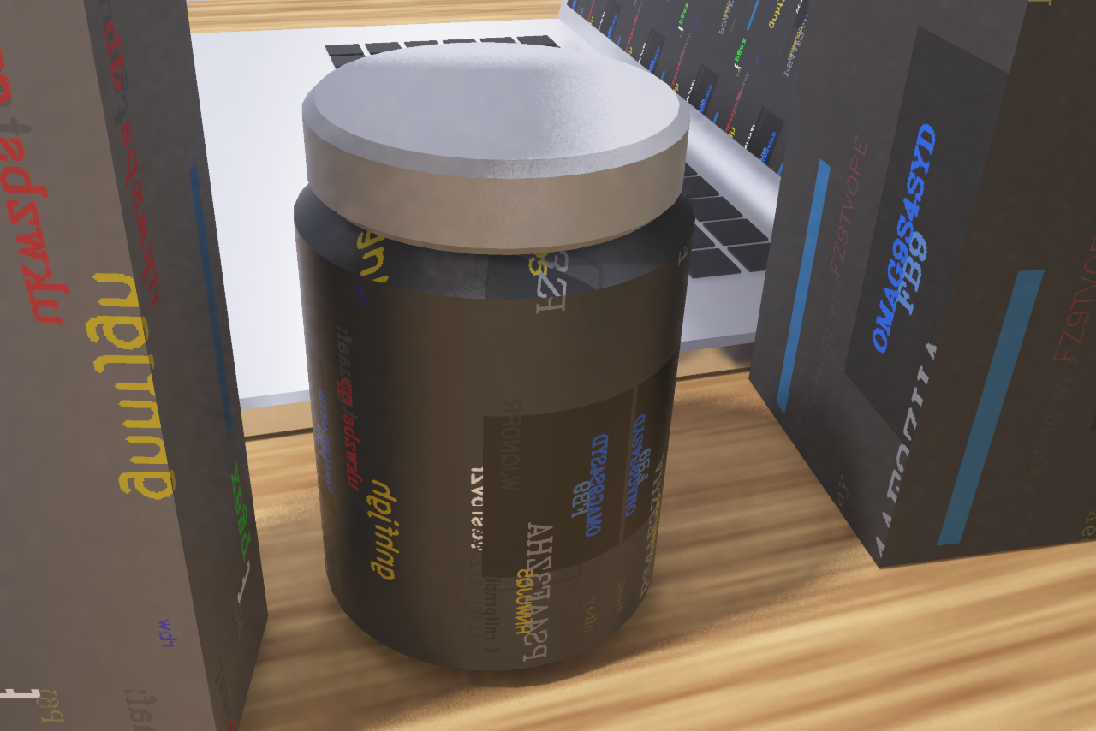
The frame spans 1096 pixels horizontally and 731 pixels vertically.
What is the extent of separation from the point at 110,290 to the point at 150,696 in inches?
2.93

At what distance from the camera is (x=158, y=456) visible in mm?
151

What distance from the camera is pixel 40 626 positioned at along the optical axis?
0.167 meters

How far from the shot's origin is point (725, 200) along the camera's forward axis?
14.93 inches

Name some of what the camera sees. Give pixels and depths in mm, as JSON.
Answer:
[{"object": "jar", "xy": [491, 341], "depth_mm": 166}]

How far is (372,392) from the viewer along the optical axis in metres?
0.177

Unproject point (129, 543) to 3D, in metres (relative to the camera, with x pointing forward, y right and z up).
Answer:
(0.159, -0.061, -0.026)

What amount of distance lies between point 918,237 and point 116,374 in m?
0.149

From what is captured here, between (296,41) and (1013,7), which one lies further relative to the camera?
(296,41)

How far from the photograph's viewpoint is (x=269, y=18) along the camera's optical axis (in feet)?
1.987

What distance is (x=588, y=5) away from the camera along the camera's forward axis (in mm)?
547

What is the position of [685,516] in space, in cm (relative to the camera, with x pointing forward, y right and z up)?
(25.3, 3.2, -3.5)

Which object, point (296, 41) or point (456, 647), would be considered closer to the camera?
point (456, 647)

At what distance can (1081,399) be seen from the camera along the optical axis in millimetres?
226

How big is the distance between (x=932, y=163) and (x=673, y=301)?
0.206ft

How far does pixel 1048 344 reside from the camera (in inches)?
8.49

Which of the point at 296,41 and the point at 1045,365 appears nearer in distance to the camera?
the point at 1045,365

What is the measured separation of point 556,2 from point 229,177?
1.116 feet
